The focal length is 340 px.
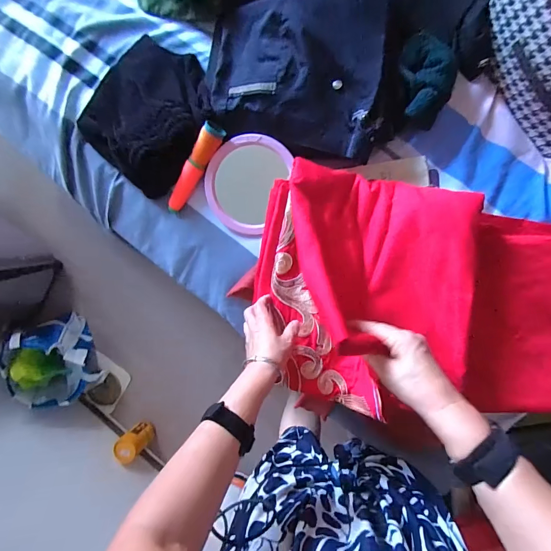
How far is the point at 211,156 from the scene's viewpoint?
0.61m

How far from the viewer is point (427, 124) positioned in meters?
0.59

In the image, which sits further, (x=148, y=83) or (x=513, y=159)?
(x=148, y=83)

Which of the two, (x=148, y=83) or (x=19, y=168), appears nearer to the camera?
(x=148, y=83)

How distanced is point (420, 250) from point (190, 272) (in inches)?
17.75

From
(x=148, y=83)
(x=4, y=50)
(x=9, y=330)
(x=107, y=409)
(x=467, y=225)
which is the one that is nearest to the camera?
(x=467, y=225)

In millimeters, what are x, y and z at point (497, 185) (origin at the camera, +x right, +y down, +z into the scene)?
(391, -159, 590)

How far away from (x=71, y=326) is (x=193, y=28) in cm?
108.9

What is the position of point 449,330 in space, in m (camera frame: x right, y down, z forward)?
(0.259, 0.083, 0.501)

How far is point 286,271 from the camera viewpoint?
57.4cm

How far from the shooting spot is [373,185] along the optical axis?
567 mm

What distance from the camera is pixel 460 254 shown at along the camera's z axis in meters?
0.49

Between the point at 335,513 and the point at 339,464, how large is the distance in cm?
12.2

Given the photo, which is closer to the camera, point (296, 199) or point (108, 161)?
point (296, 199)

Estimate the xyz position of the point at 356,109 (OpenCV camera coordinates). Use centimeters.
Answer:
(13.5, -27.9, 56.3)

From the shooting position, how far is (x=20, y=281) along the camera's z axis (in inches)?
47.30

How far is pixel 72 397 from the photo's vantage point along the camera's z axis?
45.44 inches

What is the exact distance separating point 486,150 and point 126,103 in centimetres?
66.3

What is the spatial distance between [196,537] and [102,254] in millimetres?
1271

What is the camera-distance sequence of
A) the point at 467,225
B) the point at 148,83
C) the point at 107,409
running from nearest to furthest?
the point at 467,225 < the point at 148,83 < the point at 107,409

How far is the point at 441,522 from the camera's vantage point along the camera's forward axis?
0.50 metres

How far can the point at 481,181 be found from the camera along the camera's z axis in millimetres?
596

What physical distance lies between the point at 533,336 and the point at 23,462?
4.632ft
